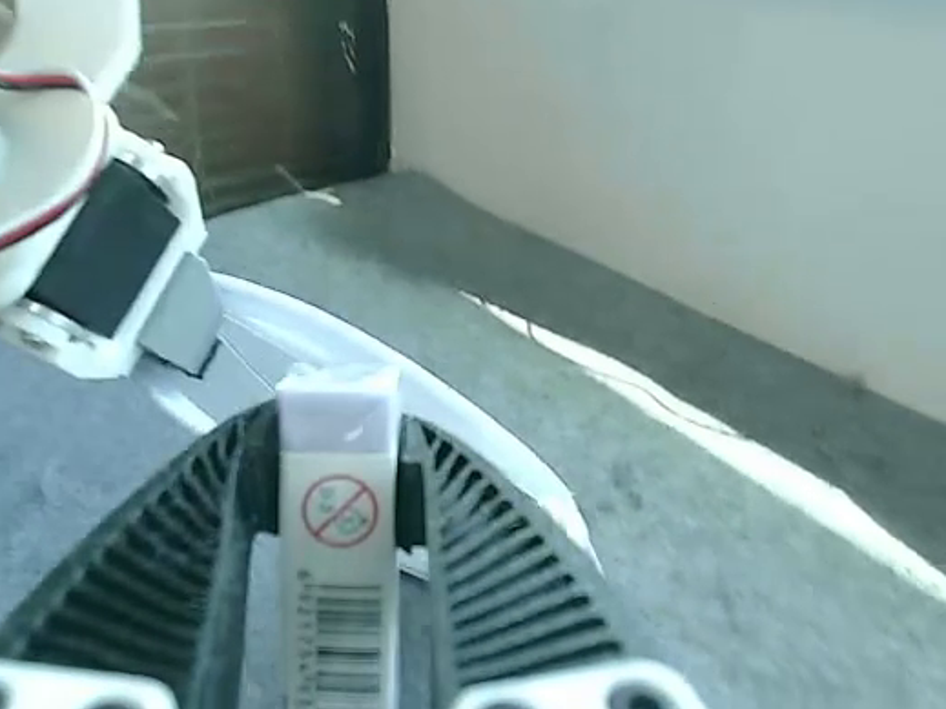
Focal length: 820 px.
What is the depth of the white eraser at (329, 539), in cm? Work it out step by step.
Actual span: about 1.7 cm
Edge pixels: (279, 539), (396, 539)
Span in the image = 396 - 279 = 117 px
Distance from the camera = focal length * actual span / span in the image = 820 * 1.7 / 117 = 11.9 cm
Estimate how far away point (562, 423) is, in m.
0.45
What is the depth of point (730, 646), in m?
0.33
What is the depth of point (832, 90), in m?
0.43
